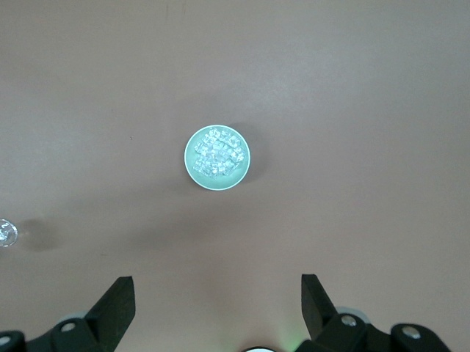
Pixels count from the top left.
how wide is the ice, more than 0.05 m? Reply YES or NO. YES
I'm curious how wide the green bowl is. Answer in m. 0.137
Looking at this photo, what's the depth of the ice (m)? 0.599
